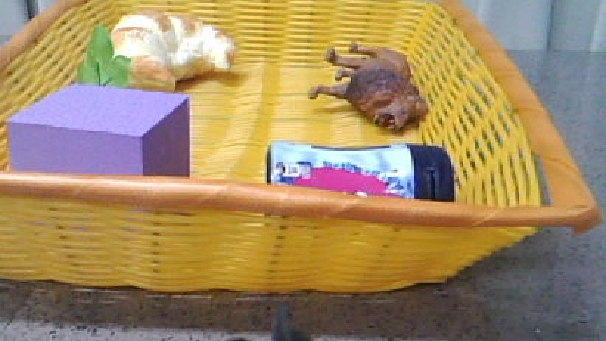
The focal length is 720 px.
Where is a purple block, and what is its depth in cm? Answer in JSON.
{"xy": [99, 130], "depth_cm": 29.1}
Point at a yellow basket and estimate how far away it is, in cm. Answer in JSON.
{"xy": [187, 226], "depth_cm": 26.0}
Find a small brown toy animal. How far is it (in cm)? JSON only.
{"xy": [373, 83], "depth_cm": 47.3}
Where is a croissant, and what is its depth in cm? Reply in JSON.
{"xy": [168, 46], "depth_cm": 52.4}
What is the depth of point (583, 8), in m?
0.73
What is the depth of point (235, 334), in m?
0.28
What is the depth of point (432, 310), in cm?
29.9
